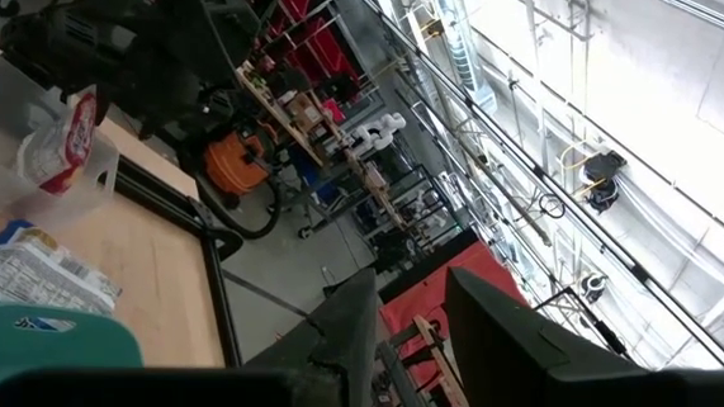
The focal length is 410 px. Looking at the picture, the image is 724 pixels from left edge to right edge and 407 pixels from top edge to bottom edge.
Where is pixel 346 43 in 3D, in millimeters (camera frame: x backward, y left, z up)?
(-5101, 185, 1974)

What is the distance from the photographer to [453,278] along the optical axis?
9.7cm

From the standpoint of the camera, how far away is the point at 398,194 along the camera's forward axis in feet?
16.588

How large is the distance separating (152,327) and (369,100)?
492.7cm

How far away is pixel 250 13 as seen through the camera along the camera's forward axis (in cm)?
35.8

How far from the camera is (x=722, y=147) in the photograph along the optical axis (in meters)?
2.956

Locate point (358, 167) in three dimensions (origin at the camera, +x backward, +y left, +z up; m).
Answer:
(-3.965, 0.034, 0.340)

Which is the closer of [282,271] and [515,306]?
[515,306]

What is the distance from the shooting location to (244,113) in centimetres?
323.9

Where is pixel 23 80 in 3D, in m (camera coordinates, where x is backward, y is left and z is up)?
(-0.495, 0.404, 0.147)

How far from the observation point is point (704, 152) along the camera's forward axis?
3112 millimetres

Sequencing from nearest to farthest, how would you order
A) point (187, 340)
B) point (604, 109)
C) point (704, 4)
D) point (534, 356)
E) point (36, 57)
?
point (534, 356)
point (36, 57)
point (187, 340)
point (704, 4)
point (604, 109)

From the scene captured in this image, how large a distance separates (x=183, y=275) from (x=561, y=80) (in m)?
4.454

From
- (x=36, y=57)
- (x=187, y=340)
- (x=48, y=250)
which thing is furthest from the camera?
(x=187, y=340)

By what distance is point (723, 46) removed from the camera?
2.551 m

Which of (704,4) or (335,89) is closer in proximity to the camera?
(704,4)

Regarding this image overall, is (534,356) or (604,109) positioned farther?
(604,109)

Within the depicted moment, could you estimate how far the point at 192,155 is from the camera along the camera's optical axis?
3.046 meters

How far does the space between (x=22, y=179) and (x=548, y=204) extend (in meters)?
5.063

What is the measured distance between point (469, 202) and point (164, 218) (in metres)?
5.002

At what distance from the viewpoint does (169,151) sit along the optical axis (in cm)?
289.6

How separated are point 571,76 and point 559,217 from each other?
5.200 ft

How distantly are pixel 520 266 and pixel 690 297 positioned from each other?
5.560ft
